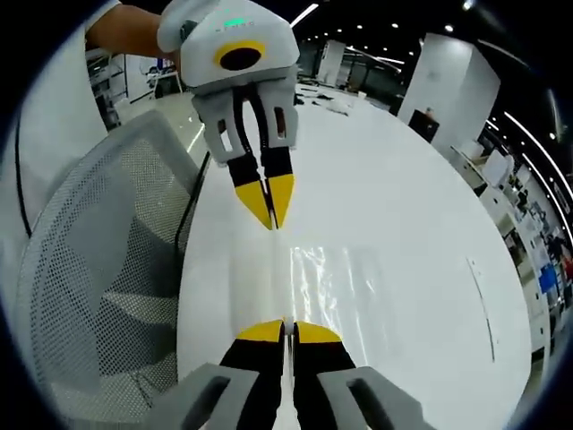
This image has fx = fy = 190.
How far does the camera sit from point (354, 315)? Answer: 21 centimetres
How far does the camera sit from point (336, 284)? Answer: 23 centimetres
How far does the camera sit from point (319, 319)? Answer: 20 centimetres
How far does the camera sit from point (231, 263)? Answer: 23 centimetres
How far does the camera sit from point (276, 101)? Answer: 12 centimetres
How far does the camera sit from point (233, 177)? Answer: 15 centimetres
